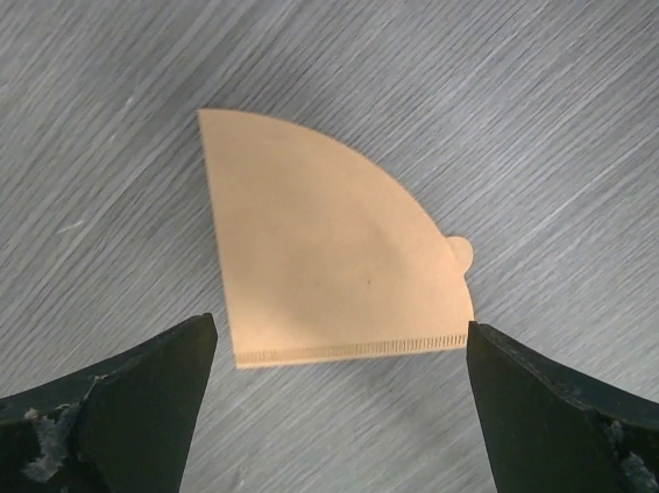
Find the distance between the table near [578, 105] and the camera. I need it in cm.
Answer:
18.4 centimetres.
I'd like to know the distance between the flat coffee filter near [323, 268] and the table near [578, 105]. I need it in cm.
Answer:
Approximately 12.6 centimetres.
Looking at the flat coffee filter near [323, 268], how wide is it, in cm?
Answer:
I'd estimate 9.4 centimetres.
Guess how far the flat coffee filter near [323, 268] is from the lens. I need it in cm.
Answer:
Around 20.4 centimetres.
